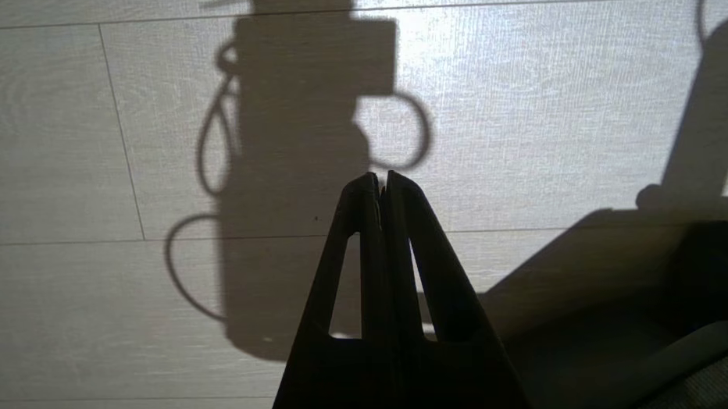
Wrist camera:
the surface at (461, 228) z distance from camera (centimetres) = 47
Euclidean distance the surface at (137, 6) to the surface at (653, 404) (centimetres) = 45
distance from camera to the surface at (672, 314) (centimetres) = 47
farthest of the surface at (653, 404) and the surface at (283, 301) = surface at (283, 301)
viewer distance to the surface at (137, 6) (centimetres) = 39
